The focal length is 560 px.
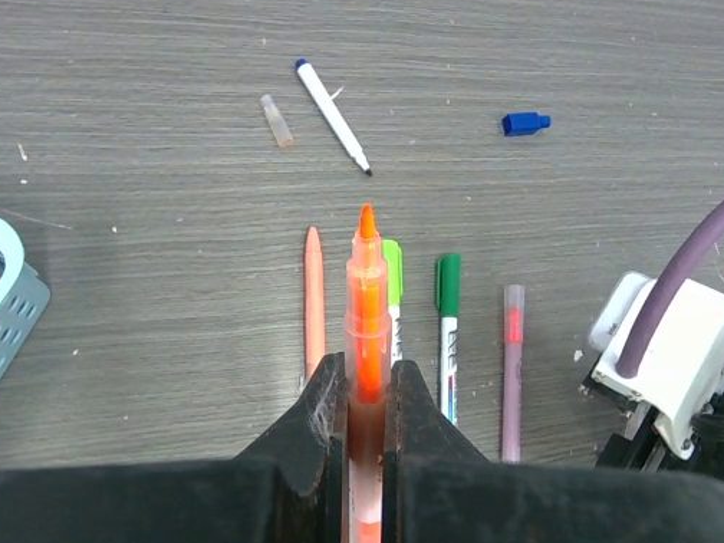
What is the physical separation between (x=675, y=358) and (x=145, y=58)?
335mm

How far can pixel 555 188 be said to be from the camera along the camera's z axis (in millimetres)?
403

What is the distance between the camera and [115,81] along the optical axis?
346 mm

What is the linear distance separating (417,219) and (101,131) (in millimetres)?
200

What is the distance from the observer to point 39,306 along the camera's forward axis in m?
0.299

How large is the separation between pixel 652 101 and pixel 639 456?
0.990ft

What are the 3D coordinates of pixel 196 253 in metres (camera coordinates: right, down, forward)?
(-0.098, -0.010, 0.336)

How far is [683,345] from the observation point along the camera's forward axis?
224mm

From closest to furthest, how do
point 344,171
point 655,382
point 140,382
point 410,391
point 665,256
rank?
1. point 410,391
2. point 655,382
3. point 140,382
4. point 344,171
5. point 665,256

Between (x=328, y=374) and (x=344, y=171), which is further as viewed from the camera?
(x=344, y=171)

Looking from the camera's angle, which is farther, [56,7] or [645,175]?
[645,175]

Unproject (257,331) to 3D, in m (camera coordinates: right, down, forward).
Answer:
(-0.062, 0.036, 0.334)

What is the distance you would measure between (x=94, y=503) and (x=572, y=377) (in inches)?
15.06

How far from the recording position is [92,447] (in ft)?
0.988

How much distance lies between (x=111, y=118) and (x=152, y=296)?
0.111 metres

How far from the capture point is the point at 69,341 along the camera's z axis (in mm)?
309

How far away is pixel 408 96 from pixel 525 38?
110mm

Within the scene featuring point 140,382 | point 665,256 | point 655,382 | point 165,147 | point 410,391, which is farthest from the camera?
point 665,256

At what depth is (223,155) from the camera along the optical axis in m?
0.352

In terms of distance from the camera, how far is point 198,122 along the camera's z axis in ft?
1.156

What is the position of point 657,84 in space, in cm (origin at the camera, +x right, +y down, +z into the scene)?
(23.3, -14.8, 44.5)

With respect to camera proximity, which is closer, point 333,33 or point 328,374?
point 328,374

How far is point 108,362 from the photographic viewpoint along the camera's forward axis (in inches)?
12.28
